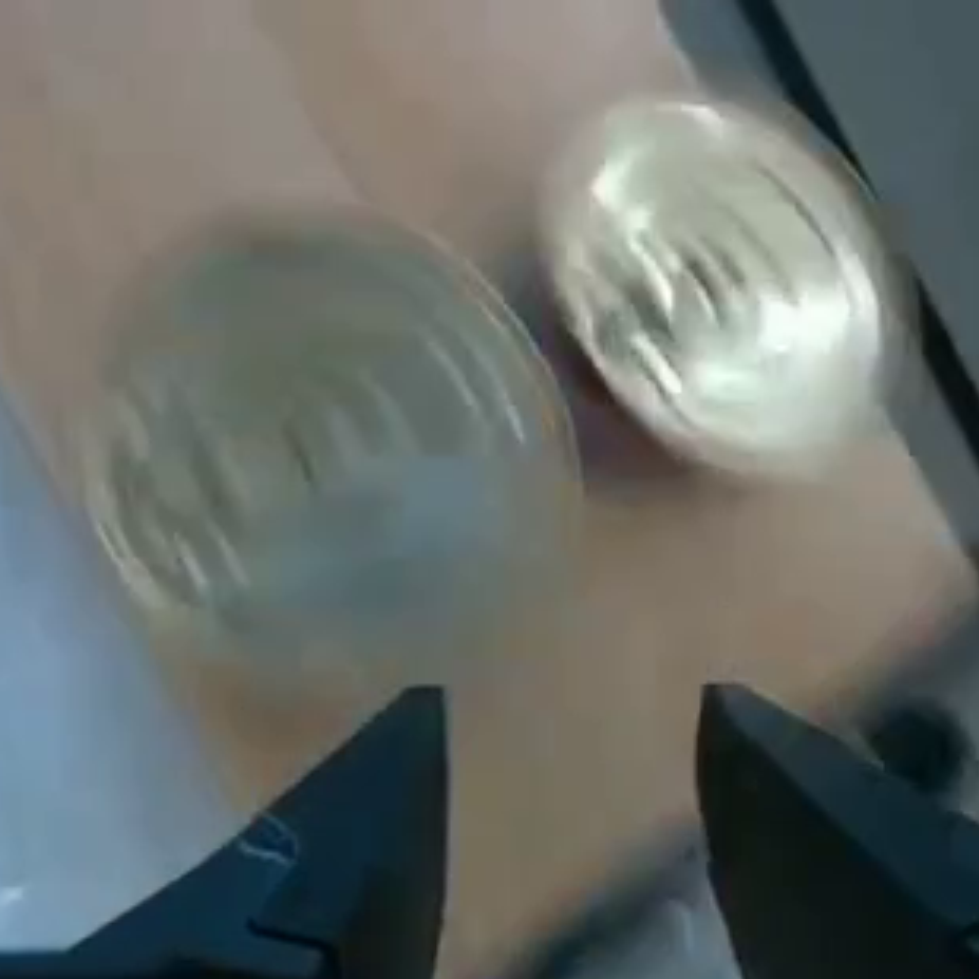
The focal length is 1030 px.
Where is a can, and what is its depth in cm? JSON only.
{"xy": [733, 289], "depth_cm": 22.3}
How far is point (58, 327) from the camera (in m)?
0.202
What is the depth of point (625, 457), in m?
0.240
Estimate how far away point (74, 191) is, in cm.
20.9
